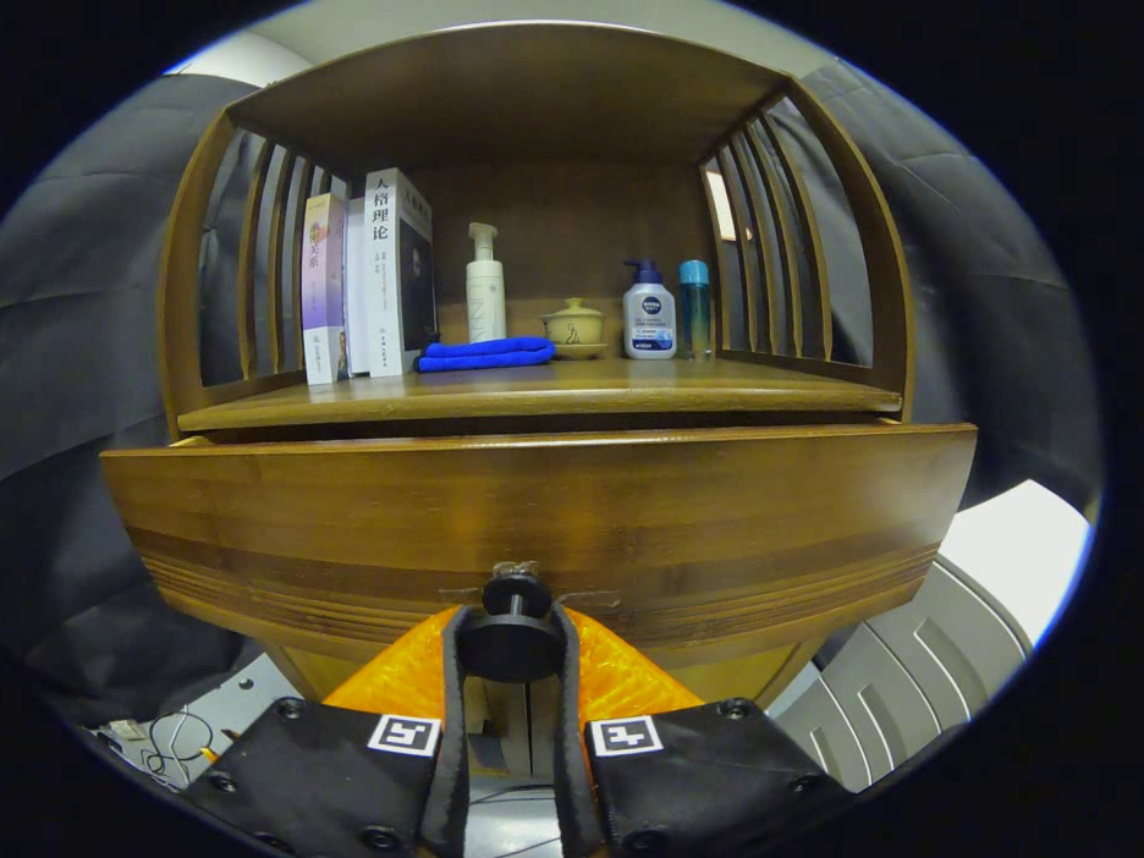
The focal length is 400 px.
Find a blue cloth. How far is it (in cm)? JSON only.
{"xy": [524, 350], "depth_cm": 38.8}
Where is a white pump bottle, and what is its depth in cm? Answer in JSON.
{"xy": [487, 273], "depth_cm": 40.6}
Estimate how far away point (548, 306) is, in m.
0.511
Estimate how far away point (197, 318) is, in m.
0.228
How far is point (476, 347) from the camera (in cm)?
37.9
